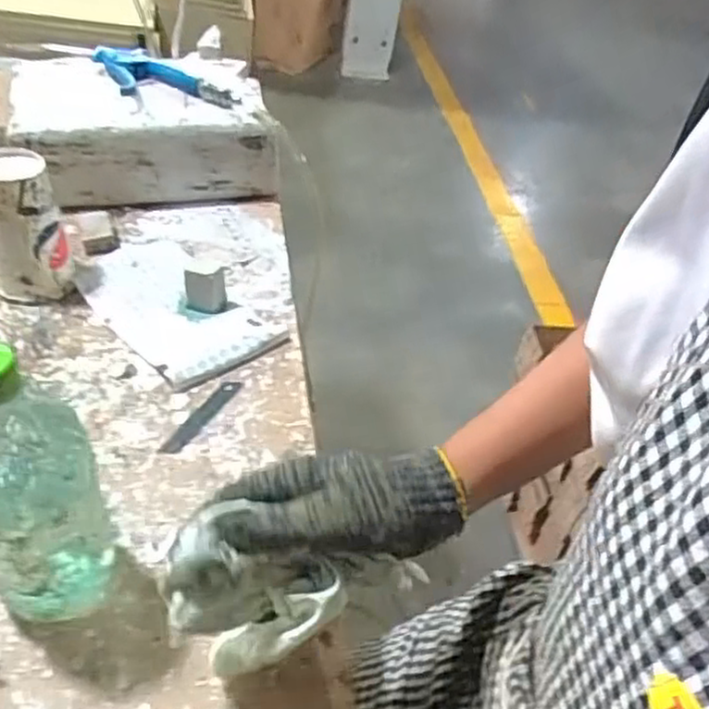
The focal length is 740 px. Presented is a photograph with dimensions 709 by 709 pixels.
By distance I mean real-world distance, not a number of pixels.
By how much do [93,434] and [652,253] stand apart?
0.481m

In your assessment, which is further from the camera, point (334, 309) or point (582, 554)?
point (334, 309)

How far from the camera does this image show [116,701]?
18.51 inches

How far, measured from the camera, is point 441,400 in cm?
193.2

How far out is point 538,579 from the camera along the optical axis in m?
0.513

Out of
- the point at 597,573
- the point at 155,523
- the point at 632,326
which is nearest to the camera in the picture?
the point at 597,573

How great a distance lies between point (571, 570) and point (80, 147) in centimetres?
76.0

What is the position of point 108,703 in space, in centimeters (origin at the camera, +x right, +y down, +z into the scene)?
(-15.5, 22.1, 46.8)

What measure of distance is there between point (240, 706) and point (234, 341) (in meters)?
0.344

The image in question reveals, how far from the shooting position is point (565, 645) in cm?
30.5

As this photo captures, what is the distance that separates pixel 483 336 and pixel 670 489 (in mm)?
2093

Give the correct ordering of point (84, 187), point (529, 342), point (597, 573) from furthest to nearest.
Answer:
1. point (529, 342)
2. point (84, 187)
3. point (597, 573)

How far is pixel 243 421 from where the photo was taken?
65.5 cm

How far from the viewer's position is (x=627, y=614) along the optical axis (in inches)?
9.67

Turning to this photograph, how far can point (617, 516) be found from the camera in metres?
0.265

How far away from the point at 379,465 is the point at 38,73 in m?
0.822

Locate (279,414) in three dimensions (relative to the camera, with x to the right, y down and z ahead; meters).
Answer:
(-0.066, 0.054, 0.666)

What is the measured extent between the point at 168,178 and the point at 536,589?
2.138 ft

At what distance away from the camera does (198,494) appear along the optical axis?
594 millimetres

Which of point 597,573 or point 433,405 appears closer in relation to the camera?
point 597,573

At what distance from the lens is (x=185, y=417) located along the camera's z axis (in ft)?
2.147

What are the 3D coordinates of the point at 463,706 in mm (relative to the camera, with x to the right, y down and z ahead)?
(76, 246, 507)

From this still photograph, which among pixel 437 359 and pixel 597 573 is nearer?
pixel 597 573
